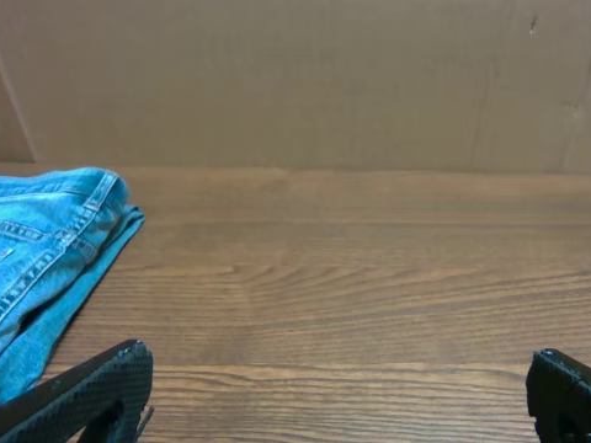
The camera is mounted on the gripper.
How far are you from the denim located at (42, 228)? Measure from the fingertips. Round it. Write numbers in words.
thirty-seven centimetres

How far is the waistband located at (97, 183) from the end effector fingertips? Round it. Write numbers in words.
thirty-eight centimetres

